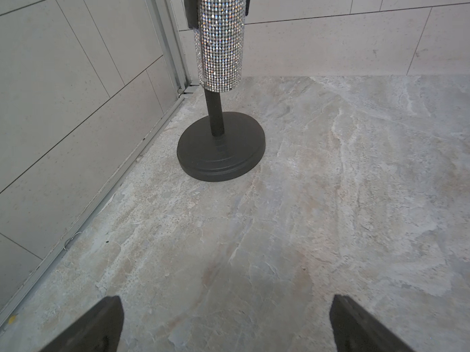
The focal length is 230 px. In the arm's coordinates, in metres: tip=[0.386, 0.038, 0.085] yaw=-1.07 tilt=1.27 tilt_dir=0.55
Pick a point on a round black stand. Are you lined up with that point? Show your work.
Round black stand: at (222, 143)
Going straight down, the gripper lands at: (245, 345)
Gap right in the picture ≈ -0.015 m
Gap up in the picture ≈ 0.181 m
Picture right, in the arm's axes = (cos(yaw), sin(yaw)) = (cos(-1.07), sin(-1.07)) = (0.480, -0.877)
Picture up, in the arm's axes = (-sin(yaw), cos(yaw)) = (0.877, 0.480)
Move = gap right × picture right + gap up × picture up = -0.015 × (0.480, -0.877) + 0.181 × (0.877, 0.480) = (0.152, 0.100) m
Target = tip + move = (0.386, 0.038) + (0.152, 0.100) = (0.538, 0.138) m
Length of the move = √(0.152² + 0.100²) = 0.182 m
Lined up (within 0.02 m)? 0.182 ≥ 0.02, so no
